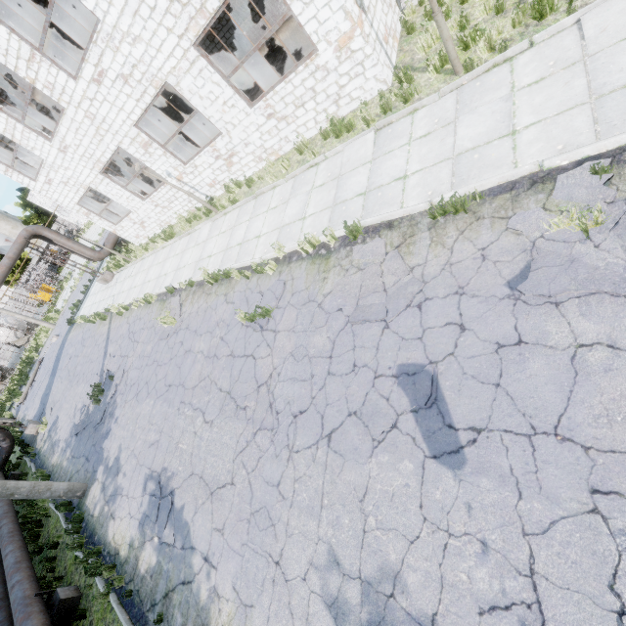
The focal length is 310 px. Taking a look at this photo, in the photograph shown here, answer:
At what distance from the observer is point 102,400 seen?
13555 mm

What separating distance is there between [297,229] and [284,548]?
23.4 ft

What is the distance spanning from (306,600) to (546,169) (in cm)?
731

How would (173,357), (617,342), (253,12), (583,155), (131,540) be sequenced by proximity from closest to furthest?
(617,342)
(583,155)
(131,540)
(173,357)
(253,12)

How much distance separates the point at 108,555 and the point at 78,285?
102 ft

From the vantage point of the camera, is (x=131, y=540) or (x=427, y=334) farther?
(x=131, y=540)

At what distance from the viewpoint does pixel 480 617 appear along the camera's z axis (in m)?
3.30

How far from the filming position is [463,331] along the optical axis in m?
4.61

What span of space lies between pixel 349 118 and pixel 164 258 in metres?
11.5

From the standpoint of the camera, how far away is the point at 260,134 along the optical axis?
10805 millimetres

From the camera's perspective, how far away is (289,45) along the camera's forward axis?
1504 centimetres

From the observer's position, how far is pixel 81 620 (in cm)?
802

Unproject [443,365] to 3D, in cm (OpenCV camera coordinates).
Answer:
(192, 77, 460)

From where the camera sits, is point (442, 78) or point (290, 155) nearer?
point (442, 78)

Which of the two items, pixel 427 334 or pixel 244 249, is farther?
pixel 244 249

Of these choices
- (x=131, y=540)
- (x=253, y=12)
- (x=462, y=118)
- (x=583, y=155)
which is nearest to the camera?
(x=583, y=155)

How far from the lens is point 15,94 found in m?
16.7

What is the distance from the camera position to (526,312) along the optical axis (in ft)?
13.6

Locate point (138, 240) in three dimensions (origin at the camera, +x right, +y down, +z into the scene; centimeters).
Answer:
(-1121, -468, 2009)

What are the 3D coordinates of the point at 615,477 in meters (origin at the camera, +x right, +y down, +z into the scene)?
(2.97, 1.62, 3.07)

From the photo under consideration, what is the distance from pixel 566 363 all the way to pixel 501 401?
0.85 metres

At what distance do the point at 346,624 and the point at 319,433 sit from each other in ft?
8.00

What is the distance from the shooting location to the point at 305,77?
28.8 feet
